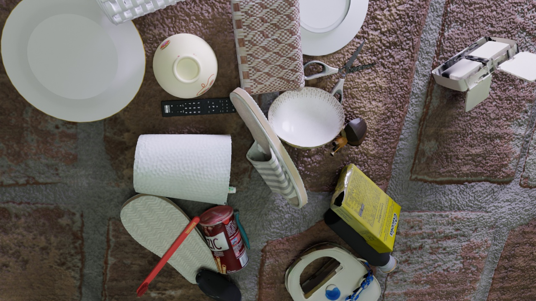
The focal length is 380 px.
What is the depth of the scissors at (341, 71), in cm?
78.1
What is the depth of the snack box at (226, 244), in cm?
77.6
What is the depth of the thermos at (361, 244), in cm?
88.5
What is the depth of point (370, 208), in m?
0.811
